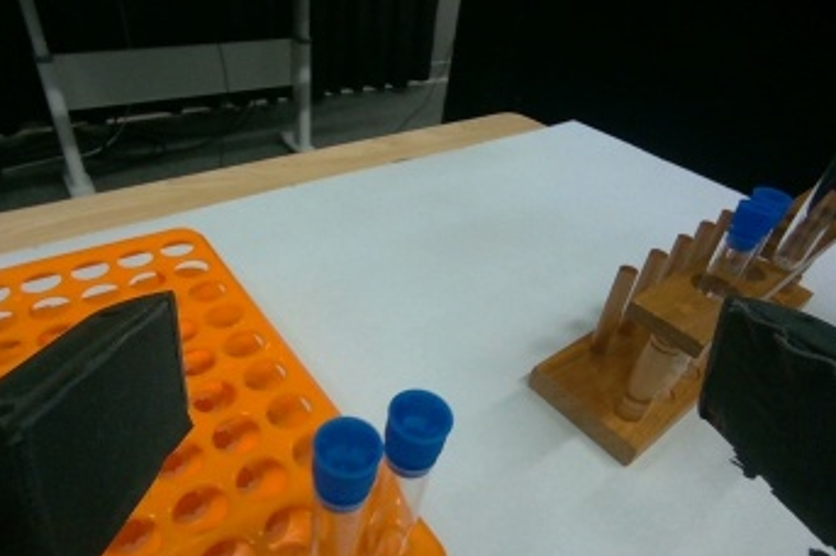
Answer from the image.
I'm trying to figure out if the orange rack or the blue cap located at (420, 423) is closer to the camera. Which? the blue cap
gripper aperture needed for the blue cap located at (420, 423)? 0.014 meters
How much length does the blue cap located at (420, 423) have? 0.021 meters
Work out how far the orange rack located at (218, 525) is from the blue cap located at (420, 423). 0.092 meters
